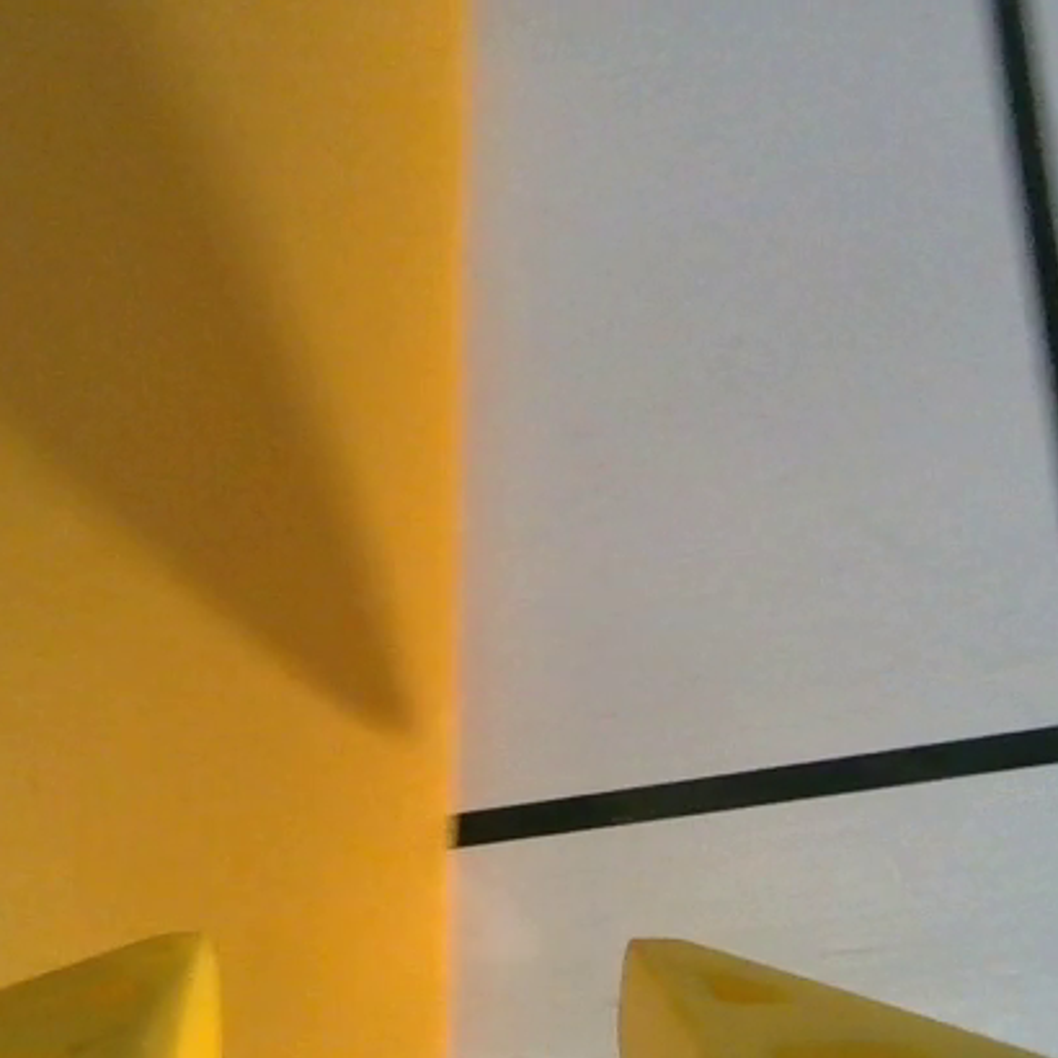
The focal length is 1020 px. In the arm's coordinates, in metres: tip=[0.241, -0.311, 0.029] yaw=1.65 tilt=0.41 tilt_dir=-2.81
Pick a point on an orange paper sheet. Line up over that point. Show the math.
Orange paper sheet: at (63, 478)
Where the gripper would land: (435, 901)
Offset right in the picture ≈ -0.044 m
Offset up in the picture ≈ 0.049 m
Picture right, in the arm's axes = (cos(yaw), sin(yaw)) = (cos(1.65), sin(1.65)) = (-0.079, 0.997)
Picture up, in the arm's axes = (-sin(yaw), cos(yaw)) = (-0.997, -0.079)
Move = offset right · picture right + offset up · picture up = -0.044 · (-0.079, 0.997) + 0.049 · (-0.997, -0.079) = (-0.045, -0.048) m
Goal = tip + move = (0.241, -0.311) + (-0.045, -0.048) = (0.196, -0.359) m
Distance to move = √((-0.045)² + (-0.048)²) = 0.066 m
Lined up before the move (within 0.02 m)? 0.066 ≥ 0.02, so no
